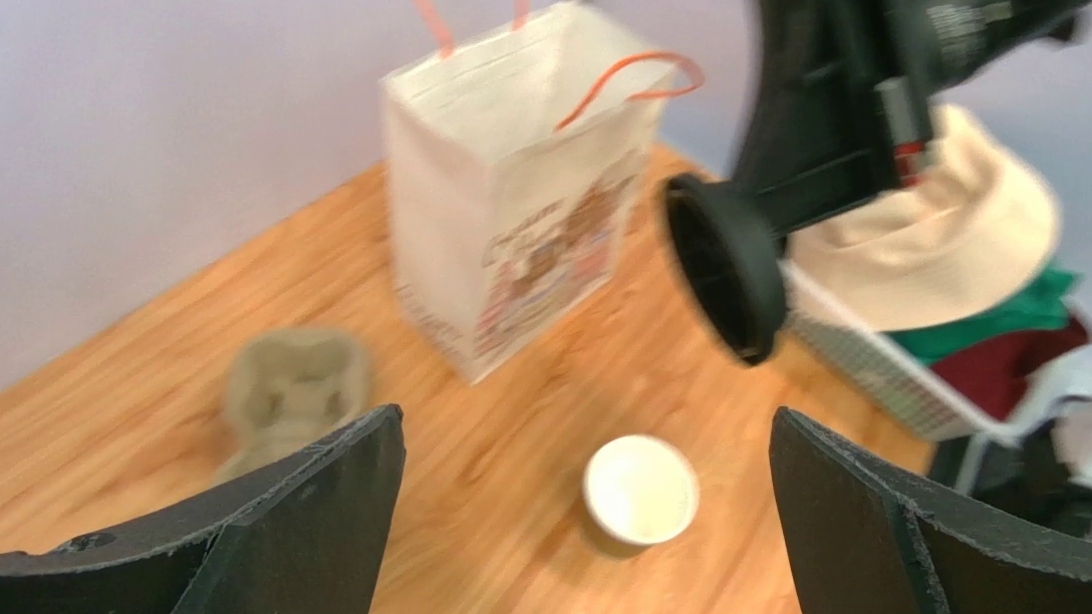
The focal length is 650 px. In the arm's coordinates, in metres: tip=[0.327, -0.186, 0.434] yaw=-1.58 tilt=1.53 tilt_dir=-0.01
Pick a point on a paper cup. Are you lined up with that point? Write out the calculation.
Paper cup: pixel (640, 478)
Spot straight below the gripper: below the image
Error right in the image ≈ 0.108 m
Error up in the image ≈ 0.169 m
Image right, in the arm's axes = (cos(yaw), sin(yaw)) = (cos(-1.58), sin(-1.58)) = (-0.009, -1.000)
Image up, in the arm's axes = (-sin(yaw), cos(yaw)) = (1.000, -0.009)
Move = error right × image right + error up × image up = 0.108 × (-0.009, -1.000) + 0.169 × (1.000, -0.009) = (0.168, -0.110) m
New position = tip + move = (0.327, -0.186) + (0.168, -0.110) = (0.495, -0.296) m
Distance to move = √(0.168² + (-0.110)²) = 0.201 m
Lined up (within 0.02 m)? 0.201 ≥ 0.02, so no
